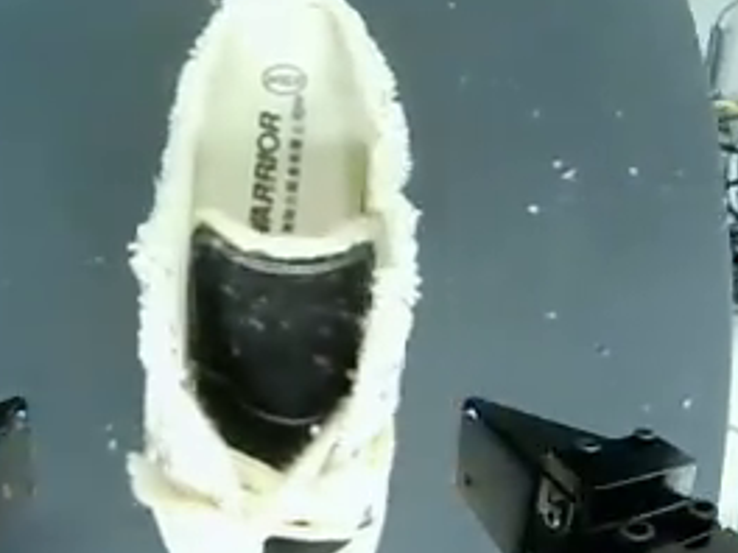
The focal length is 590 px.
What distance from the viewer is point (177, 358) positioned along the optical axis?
158mm

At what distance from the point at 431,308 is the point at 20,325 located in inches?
7.24

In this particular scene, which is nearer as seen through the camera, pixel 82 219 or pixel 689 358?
pixel 82 219

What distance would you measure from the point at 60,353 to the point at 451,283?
0.176 m

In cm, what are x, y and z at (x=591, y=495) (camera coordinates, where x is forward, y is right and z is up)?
(7.3, 3.1, -3.0)

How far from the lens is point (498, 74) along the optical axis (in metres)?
0.262

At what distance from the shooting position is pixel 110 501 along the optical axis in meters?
0.241

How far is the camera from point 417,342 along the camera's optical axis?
26.0 centimetres

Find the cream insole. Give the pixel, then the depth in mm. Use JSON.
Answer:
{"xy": [283, 149], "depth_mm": 217}

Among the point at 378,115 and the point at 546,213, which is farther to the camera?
the point at 546,213

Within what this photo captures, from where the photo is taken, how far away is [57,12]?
0.748ft

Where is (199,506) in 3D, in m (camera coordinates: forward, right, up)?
(0.165, -0.048, -0.071)

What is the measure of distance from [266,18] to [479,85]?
10.7 cm

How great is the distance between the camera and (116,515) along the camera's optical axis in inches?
9.53

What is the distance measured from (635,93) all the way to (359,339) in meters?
0.207

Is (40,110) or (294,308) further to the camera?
(40,110)

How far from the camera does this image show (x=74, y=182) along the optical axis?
0.766 feet

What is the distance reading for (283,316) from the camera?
173 millimetres
